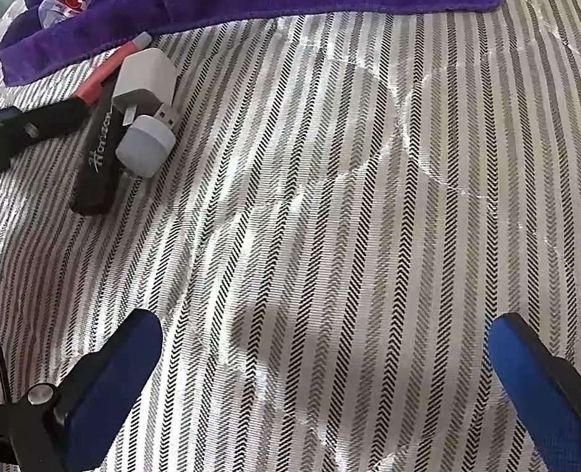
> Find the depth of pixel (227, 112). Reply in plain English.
I'd say 17.5 centimetres.
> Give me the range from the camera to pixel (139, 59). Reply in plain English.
Close to 17.2 centimetres.
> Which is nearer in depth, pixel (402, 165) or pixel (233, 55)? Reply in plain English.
Should be pixel (402, 165).
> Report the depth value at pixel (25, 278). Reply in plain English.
18.0 centimetres, roughly.
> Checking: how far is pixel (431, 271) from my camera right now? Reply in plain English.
The camera is 12.7 centimetres from pixel (431, 271).
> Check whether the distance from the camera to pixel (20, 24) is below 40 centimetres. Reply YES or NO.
YES
